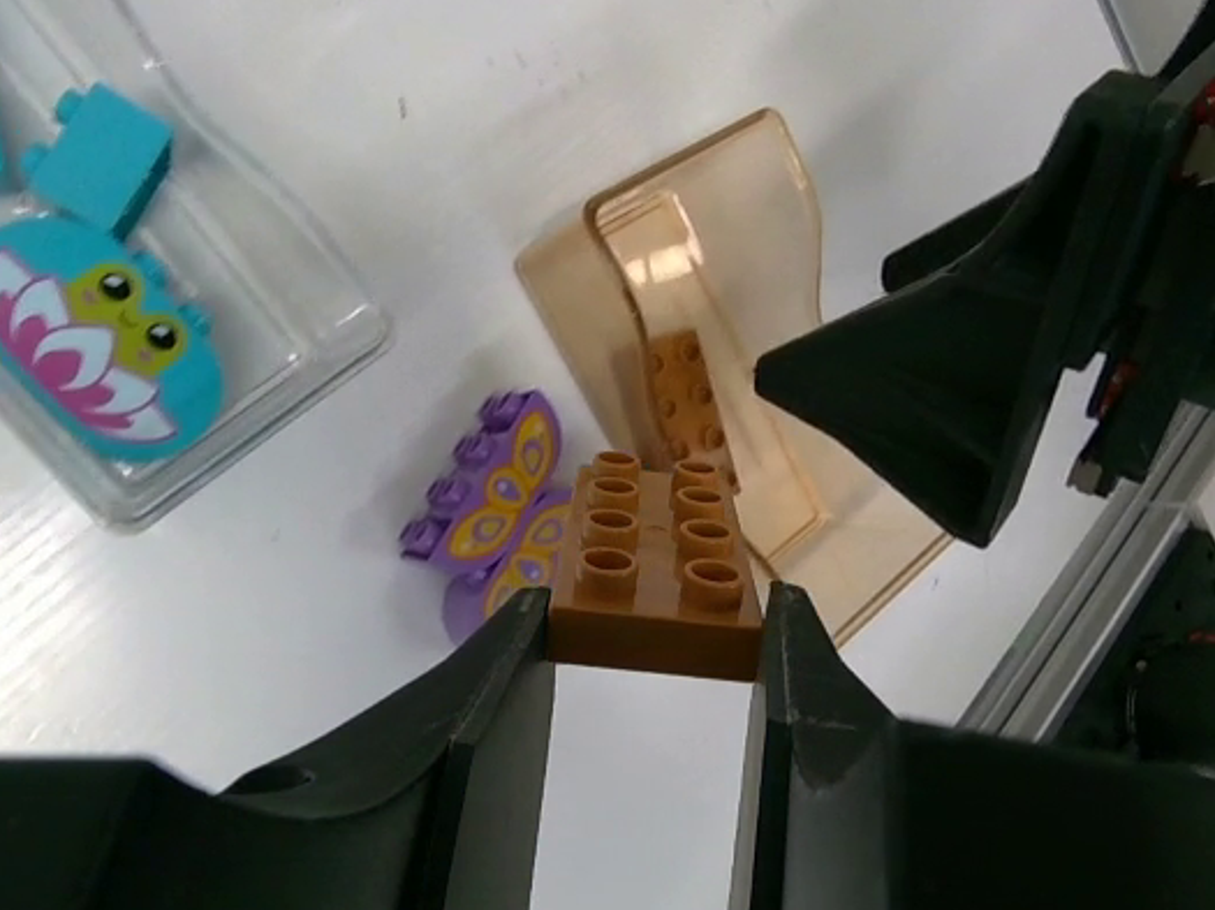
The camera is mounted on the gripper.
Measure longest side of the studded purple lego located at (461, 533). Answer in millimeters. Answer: About 60 mm.
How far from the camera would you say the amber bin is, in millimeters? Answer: About 375 mm.
